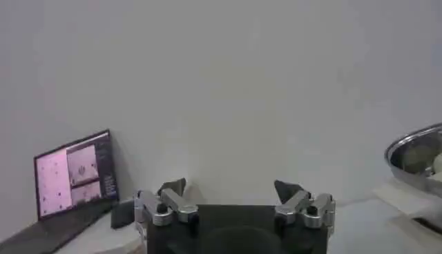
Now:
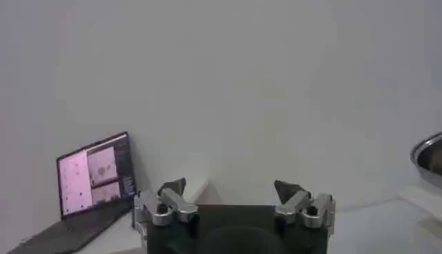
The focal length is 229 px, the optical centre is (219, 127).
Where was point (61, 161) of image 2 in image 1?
[39, 159]
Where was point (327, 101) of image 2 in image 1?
[310, 101]
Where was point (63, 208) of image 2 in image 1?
[40, 208]
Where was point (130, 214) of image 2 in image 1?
[110, 214]
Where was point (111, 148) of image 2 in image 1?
[92, 146]
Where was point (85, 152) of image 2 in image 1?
[65, 150]
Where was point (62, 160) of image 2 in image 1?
[40, 159]
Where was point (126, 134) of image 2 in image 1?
[108, 133]
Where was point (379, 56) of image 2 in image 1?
[359, 59]
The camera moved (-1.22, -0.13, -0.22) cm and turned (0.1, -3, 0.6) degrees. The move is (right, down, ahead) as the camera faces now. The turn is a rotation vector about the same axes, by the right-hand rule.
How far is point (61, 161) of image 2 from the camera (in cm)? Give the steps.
Match in image 1: (39, 159)
Lens distortion: small
Without the rotation = (39, 159) rotated by (-0.1, 3, -0.6) degrees = (58, 160)
Disparity in x = 58 - 61 = -3 px, too small to triangulate
Estimated depth ≈ 93.4 cm
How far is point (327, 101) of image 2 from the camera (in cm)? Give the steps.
Match in image 1: (310, 101)
Lens distortion: small
Without the rotation = (310, 101) rotated by (-0.1, 3, -0.6) degrees = (324, 100)
Disparity in x = 324 - 327 = -3 px, too small to triangulate
Estimated depth ≈ 64.5 cm
